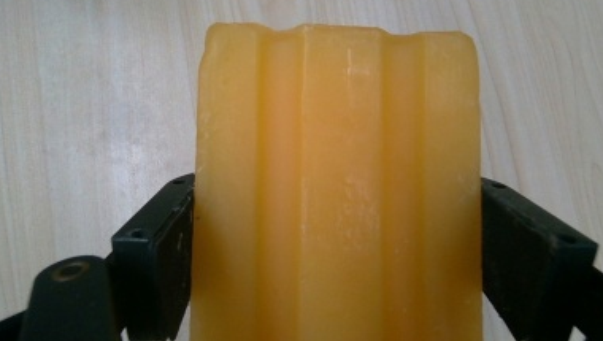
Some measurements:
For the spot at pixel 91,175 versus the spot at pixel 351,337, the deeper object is the spot at pixel 91,175.
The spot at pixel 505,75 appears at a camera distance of 0.216 m.
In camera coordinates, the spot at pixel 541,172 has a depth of 0.211 m.
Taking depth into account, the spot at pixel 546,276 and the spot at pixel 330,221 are 0.042 m apart.
